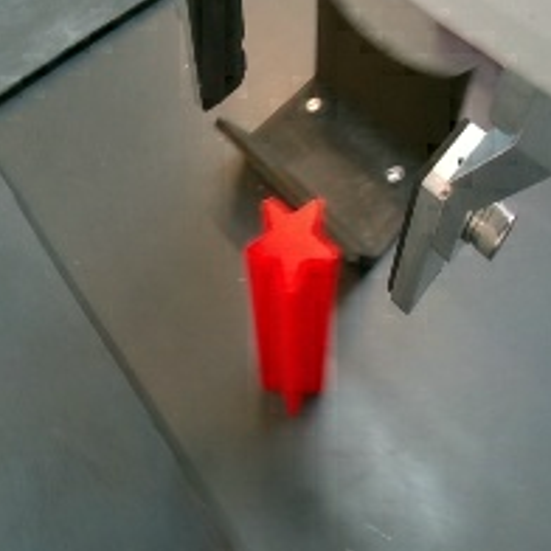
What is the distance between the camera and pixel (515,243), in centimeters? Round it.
approx. 28 centimeters
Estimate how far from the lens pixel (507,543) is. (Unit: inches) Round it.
approx. 8 inches
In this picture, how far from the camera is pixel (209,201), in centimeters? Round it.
approx. 31 centimeters
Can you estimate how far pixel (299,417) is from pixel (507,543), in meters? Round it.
approx. 0.11 meters
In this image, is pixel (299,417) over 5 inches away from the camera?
yes
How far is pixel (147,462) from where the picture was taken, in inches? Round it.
approx. 8 inches
